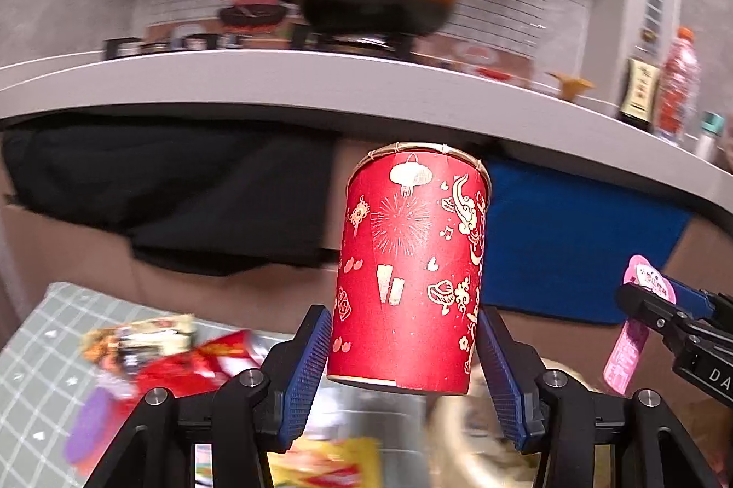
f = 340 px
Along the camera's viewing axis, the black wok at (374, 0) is 17 inches out.
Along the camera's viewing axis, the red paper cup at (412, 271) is 4 inches out.
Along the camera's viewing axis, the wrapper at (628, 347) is 6 inches out.
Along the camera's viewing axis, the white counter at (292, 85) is 11 inches out.
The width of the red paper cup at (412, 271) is 2 inches.
